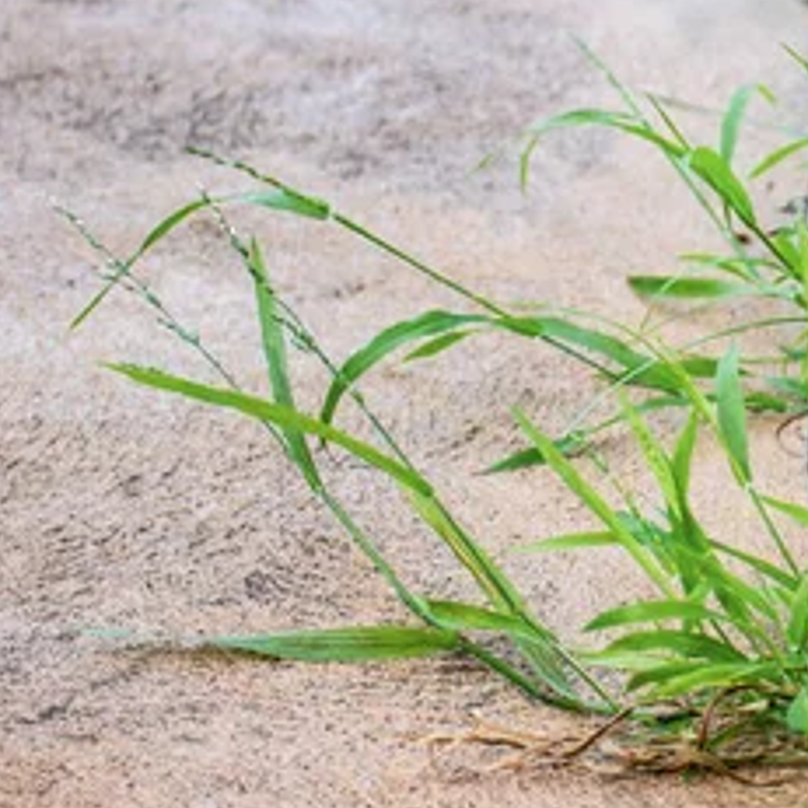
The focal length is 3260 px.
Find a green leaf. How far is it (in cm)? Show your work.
Pixel: (344, 645)
Edge pixels: (208, 645), (456, 641)
Size in the image = sqrt((456 - 208)^2 + (645 - 641)^2) = 248 px
True size: about 6.2 cm
Distance = focal length * true size / size in the image = 3260 * 6.2 / 248 = 81.5 cm
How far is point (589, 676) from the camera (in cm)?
81.2
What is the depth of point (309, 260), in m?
1.08
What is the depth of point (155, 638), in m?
0.83
